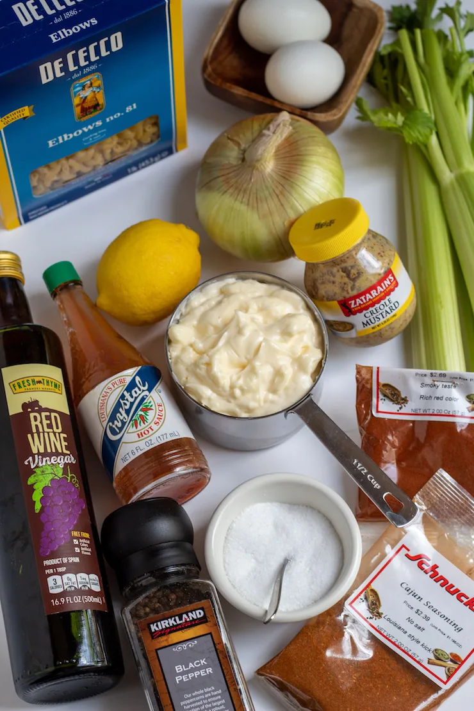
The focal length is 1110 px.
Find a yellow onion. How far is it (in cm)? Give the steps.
Pixel: (264, 183)
Edges: (213, 239), (316, 127)
Span in the image = √((316 − 213)² + (239 − 127)²) = 152 px
Real span ≈ 9.8 cm
Depth = focal length × real span ÷ span in the image = 1110 × 9.8 ÷ 152 = 71.6 cm
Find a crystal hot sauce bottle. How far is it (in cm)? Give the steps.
Pixel: (124, 402)
Edges: (52, 266), (177, 500)
Span in the image = √((177 − 52)² + (500 − 266)²) = 265 px
Real span ≈ 16.0 cm
Depth = focal length × real span ÷ span in the image = 1110 × 16.0 ÷ 265 = 67.0 cm
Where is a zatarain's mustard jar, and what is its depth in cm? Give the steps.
Pixel: (353, 273)
Edges: (315, 207), (389, 340)
Span in the image = √((389 − 315)² + (340 − 207)²) = 152 px
Real span ≈ 9.4 cm
Depth = focal length × real span ÷ span in the image = 1110 × 9.4 ÷ 152 = 68.6 cm
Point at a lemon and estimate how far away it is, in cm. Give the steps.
Pixel: (148, 271)
Edges: (106, 312), (191, 230)
Span in the image = √((191 − 106)² + (312 − 230)²) = 118 px
Real span ≈ 7.4 cm
Depth = focal length × real span ÷ span in the image = 1110 × 7.4 ÷ 118 = 69.6 cm
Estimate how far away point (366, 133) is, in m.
0.806
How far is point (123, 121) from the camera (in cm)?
73.2
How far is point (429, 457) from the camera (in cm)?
69.0
